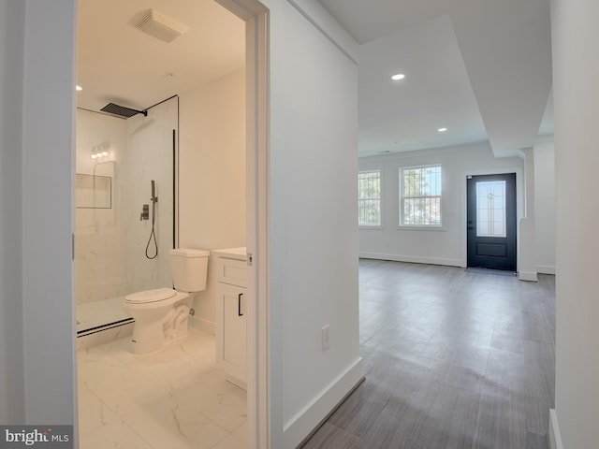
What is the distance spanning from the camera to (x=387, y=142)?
6.20 meters

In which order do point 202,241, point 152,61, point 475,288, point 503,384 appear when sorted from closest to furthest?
point 503,384 → point 152,61 → point 202,241 → point 475,288

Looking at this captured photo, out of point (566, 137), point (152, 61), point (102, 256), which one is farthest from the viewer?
point (102, 256)

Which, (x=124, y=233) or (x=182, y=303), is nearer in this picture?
(x=182, y=303)

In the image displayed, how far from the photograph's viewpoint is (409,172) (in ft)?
23.7

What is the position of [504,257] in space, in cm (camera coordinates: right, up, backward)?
(430, -70, -614)

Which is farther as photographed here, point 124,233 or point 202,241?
point 124,233

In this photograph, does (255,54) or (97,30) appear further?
(97,30)

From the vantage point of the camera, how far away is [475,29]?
1940mm

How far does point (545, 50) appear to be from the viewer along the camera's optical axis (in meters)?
2.17

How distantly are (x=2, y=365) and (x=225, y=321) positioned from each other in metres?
1.55

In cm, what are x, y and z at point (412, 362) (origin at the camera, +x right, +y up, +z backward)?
(90, -111, -235)

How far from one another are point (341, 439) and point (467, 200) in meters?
6.28

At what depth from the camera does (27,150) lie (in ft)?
2.06

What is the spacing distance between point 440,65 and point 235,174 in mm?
2309

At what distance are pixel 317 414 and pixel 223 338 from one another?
0.85 m

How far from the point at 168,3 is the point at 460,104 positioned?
372cm

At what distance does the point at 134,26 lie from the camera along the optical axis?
2.08 metres

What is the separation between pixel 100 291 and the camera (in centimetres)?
358

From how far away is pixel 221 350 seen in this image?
2121 millimetres

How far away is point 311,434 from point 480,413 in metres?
1.01

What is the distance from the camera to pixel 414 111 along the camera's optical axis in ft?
14.2

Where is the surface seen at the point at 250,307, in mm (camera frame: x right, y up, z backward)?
(-229, -386, -1363)
